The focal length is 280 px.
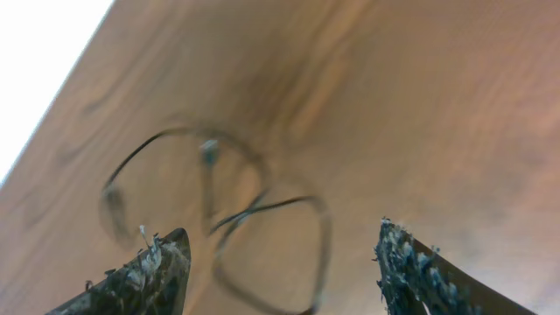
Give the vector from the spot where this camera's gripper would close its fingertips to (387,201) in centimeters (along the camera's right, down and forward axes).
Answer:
(10.0, 0.6, 16.2)

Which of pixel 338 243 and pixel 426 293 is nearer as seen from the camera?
pixel 426 293

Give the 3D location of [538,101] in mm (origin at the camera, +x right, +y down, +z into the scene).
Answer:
(217, -46, 234)

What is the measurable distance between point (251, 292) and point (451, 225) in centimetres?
19.4

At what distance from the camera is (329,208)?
271 millimetres

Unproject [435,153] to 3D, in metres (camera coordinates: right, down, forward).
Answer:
(0.140, -0.002, 0.251)

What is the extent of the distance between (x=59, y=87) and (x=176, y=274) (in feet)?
1.53

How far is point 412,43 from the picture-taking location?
0.894ft

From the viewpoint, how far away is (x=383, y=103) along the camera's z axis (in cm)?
27.2

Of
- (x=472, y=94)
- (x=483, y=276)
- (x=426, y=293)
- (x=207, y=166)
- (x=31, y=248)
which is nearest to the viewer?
(x=426, y=293)

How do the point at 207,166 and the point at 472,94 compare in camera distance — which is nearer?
the point at 472,94

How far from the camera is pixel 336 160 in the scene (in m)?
0.28

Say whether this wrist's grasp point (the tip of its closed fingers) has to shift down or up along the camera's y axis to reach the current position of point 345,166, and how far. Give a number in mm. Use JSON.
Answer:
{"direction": "up", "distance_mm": 25}

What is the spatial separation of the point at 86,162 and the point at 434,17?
443 mm

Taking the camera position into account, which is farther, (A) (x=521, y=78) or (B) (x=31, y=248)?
(B) (x=31, y=248)

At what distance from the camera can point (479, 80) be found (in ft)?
0.82

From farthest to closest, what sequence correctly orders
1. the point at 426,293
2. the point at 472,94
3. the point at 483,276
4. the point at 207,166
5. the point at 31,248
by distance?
the point at 31,248 > the point at 207,166 > the point at 472,94 > the point at 483,276 > the point at 426,293

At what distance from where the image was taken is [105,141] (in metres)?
0.37

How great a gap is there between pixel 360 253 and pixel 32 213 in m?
0.44

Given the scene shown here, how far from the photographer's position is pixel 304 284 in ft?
0.87

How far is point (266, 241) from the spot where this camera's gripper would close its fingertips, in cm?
19.6

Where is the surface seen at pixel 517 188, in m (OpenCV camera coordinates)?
(0.195, 0.026, 0.228)

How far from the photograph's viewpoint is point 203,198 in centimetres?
31.3

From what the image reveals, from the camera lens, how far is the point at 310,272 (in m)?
0.27

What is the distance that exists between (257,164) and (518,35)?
0.26 m

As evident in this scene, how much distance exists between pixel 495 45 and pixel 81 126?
0.49 m

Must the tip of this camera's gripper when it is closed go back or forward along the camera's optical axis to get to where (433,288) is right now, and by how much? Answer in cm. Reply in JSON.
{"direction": "back", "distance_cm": 3.3}
